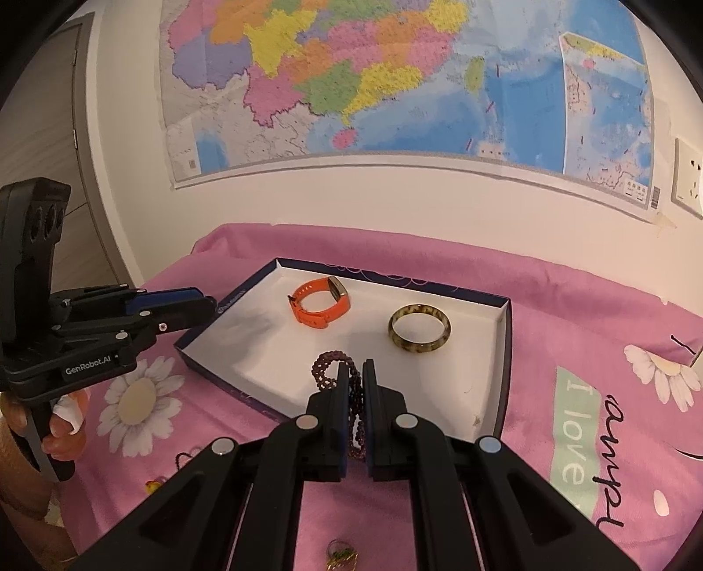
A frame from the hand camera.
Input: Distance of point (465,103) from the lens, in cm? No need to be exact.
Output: About 22 cm.
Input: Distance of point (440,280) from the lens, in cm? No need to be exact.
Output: About 34 cm.
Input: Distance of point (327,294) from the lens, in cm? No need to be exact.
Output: About 33 cm.
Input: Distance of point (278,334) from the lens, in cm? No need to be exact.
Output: About 28 cm.
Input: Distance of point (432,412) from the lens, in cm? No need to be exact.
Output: About 19 cm.
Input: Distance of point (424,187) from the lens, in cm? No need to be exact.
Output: About 31 cm.
